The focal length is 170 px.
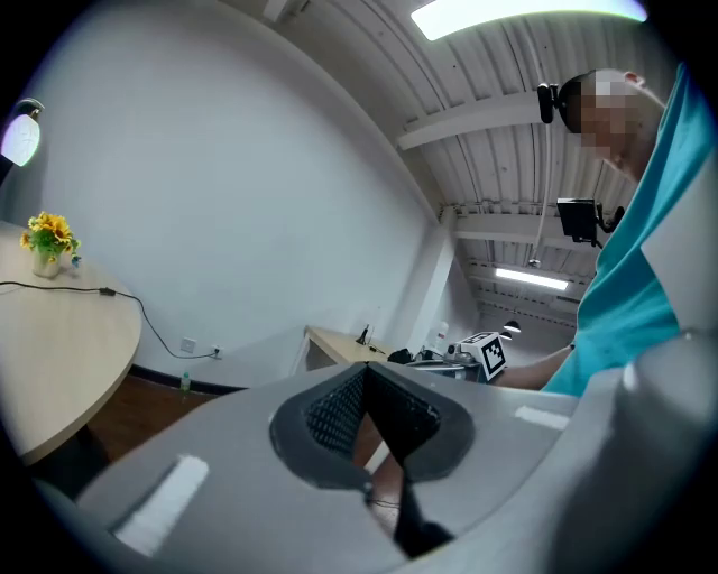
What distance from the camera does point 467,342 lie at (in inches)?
11.78

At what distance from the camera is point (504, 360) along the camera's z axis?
0.257 metres
